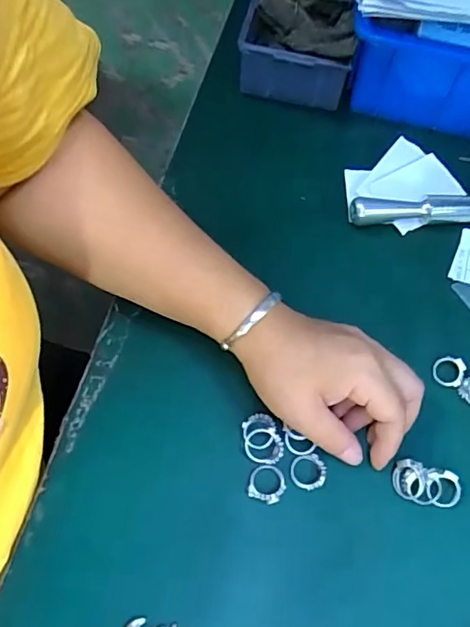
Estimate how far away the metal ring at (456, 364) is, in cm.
36.6
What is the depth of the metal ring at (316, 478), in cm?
32.9
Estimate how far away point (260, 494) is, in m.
0.321
